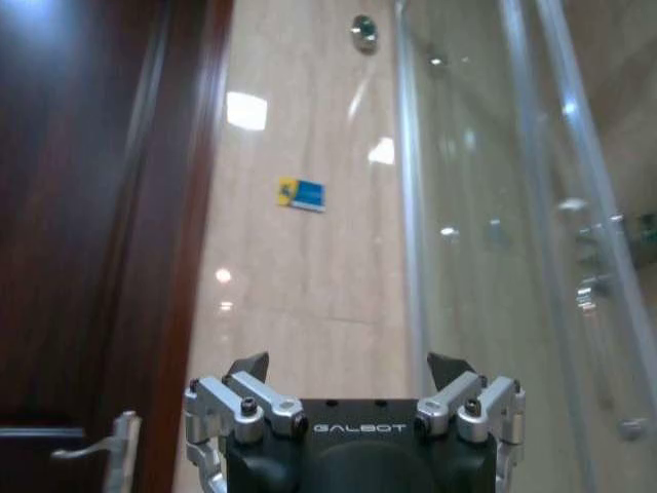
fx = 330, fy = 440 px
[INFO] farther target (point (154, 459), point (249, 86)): point (249, 86)
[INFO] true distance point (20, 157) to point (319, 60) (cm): 78.5
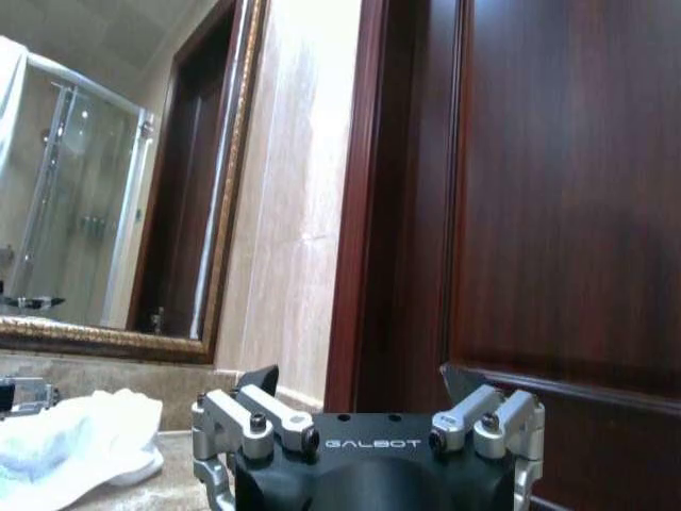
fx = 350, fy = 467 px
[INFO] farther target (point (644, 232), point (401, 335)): point (401, 335)
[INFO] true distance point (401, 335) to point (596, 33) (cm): 52.1
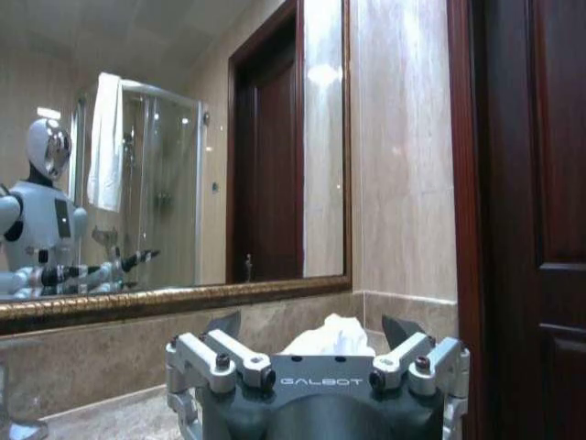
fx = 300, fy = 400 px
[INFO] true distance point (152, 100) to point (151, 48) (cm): 31.8
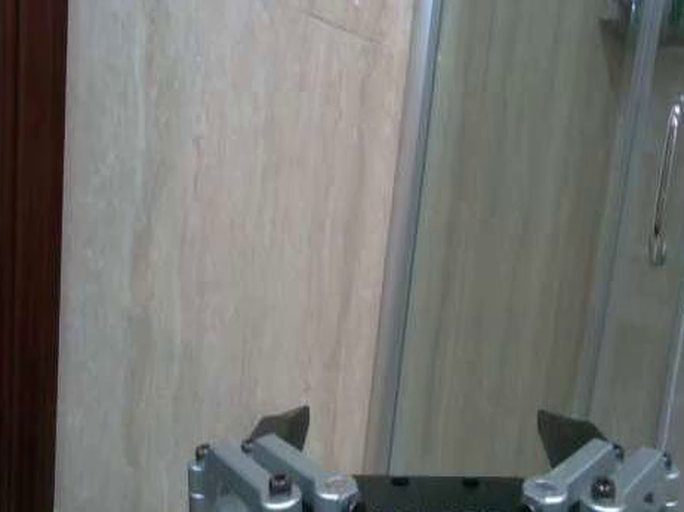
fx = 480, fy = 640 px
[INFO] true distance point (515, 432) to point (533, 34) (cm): 43.5
